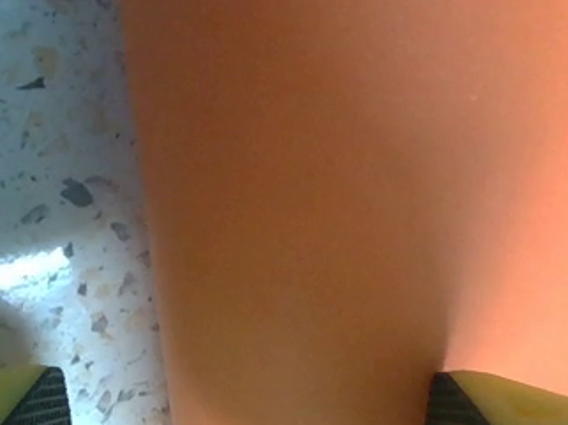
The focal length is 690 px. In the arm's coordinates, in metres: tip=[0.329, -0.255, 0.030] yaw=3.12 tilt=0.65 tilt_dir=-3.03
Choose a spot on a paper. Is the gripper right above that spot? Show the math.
Paper: at (415, 78)
Where the gripper would land: (236, 389)
Error right in the picture ≈ 0.017 m
Error up in the picture ≈ 0.044 m
Picture right, in the arm's axes = (cos(yaw), sin(yaw)) = (cos(3.12), sin(3.12)) = (-1.000, 0.022)
Picture up, in the arm's axes = (-sin(yaw), cos(yaw)) = (-0.022, -1.000)
Move = error right × picture right + error up × picture up = 0.017 × (-1.000, 0.022) + 0.044 × (-0.022, -1.000) = (-0.018, -0.044) m
Target = tip + move = (0.329, -0.255) + (-0.018, -0.044) = (0.311, -0.299) m
Length of the move = √((-0.018)² + (-0.044)²) = 0.048 m
Lined up (within 0.02 m)? 0.048 ≥ 0.02, so no
